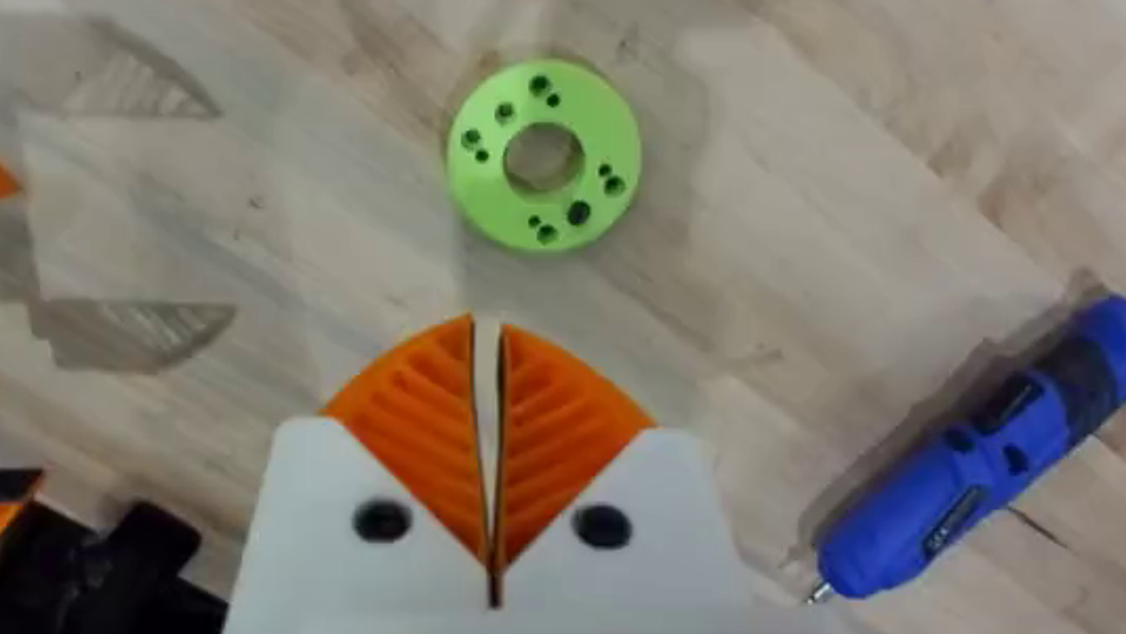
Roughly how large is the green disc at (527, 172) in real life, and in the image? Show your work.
Real size ≈ 8.5 cm
Opposite edges: (475, 225), (611, 89)
Size in pixels = √((611 - 475)² + (225 - 89)²) = 192 px
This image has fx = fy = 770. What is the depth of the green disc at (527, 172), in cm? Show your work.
Depth = focal length × real size / size in pixels = 770 × 8.5 / 192 = 34.1 cm
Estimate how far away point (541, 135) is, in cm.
36.1
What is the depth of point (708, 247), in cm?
38.3
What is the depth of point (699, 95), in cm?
35.3
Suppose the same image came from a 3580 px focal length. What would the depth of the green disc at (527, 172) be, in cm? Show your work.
Depth = focal length × real size / size in pixels = 3580 × 8.5 / 192 = 158.5 cm
